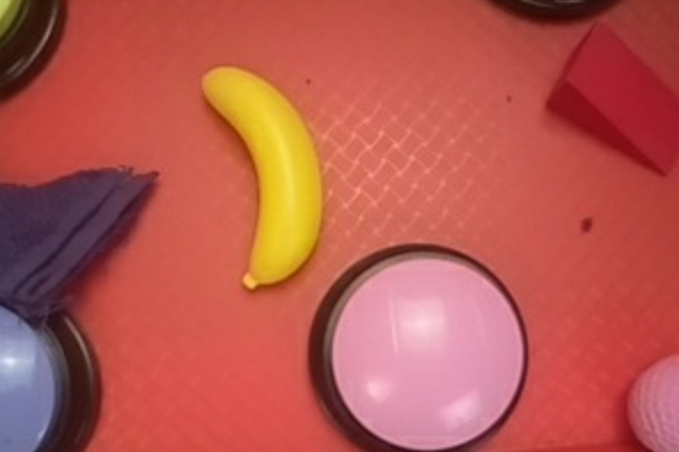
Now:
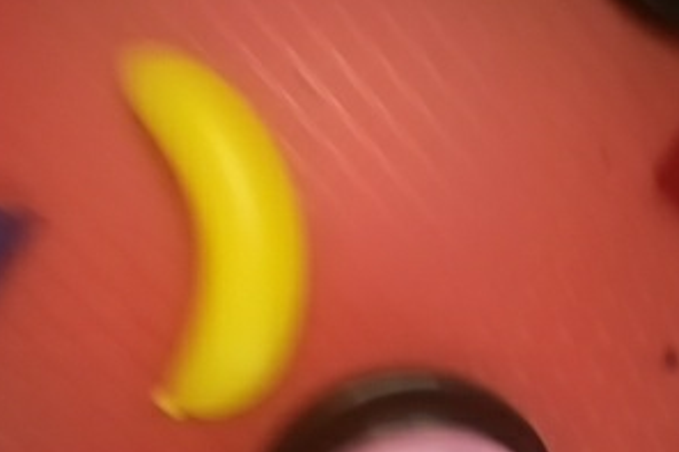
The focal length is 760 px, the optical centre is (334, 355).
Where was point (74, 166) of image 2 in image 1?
[180, 148]
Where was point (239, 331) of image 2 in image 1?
[288, 221]
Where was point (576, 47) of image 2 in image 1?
[480, 36]
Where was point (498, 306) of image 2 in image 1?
[458, 201]
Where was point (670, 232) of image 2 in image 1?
[568, 140]
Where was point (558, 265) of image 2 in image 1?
[494, 170]
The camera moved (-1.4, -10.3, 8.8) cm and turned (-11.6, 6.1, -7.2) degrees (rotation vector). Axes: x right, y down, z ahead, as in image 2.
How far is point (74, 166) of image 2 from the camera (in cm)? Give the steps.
Match in image 1: (180, 148)
Lens distortion: small
Without the rotation = (180, 148) rotated by (11.6, -6.1, 7.2) degrees = (117, -64)
Disparity in y = -64 - 166 = -230 px
Pixels from centre = -64 - 355 = -419 px
Depth = (focal length * move down - pixels from centre * move ahead) / disparity = (760 * (-10.3) - (-419) * 8.8) / (-230) = (-7828 - (-3687.2)) / (-230) = -4140.8 / (-230) = 18.0 cm
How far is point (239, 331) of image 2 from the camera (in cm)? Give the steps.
Match in image 1: (288, 221)
Lens distortion: small
Without the rotation = (288, 221) rotated by (11.6, -6.1, 7.2) degrees = (229, 41)
Disparity in y = 41 - 331 = -290 px
Pixels from centre = 41 - 355 = -314 px
Depth = (focal length * move down - pixels from centre * move ahead) / disparity = (760 * (-10.3) - (-314) * 8.8) / (-290) = (-7828 - (-2763.2)) / (-290) = -5064.8 / (-290) = 17.5 cm
